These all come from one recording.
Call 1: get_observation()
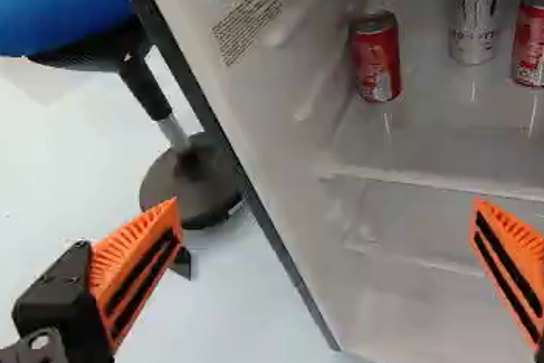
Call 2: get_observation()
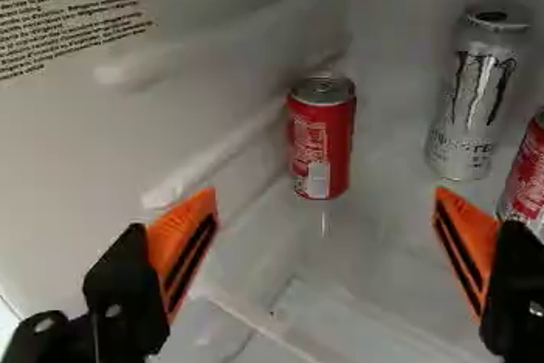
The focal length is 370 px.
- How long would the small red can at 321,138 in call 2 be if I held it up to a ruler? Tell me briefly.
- Somewhere around 4.3 in.
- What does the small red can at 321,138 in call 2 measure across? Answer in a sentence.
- It's about 2.0 in across.
